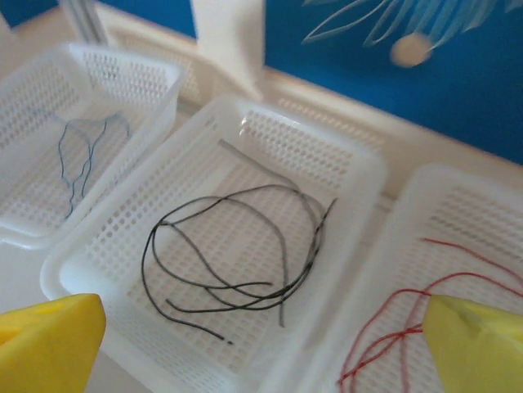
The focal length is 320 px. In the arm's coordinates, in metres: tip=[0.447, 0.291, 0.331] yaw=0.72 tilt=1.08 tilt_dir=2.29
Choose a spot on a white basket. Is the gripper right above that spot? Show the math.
White basket: at (169, 356)
Going straight down, the gripper lands at: (259, 384)
Error right in the image ≈ -0.090 m
Error up in the image ≈ 0.027 m
Image right, in the arm's axes = (cos(yaw), sin(yaw)) = (cos(0.72), sin(0.72)) = (0.752, 0.659)
Image up, in the arm's axes = (-sin(yaw), cos(yaw)) = (-0.659, 0.752)
Move = error right × image right + error up × image up = -0.090 × (0.752, 0.659) + 0.027 × (-0.659, 0.752) = (-0.085, -0.039) m
Goal = tip + move = (0.447, 0.291) + (-0.085, -0.039) = (0.362, 0.252) m
Distance to move = √((-0.085)² + (-0.039)²) = 0.094 m
Lined up (within 0.02 m)? 0.094 ≥ 0.02, so no
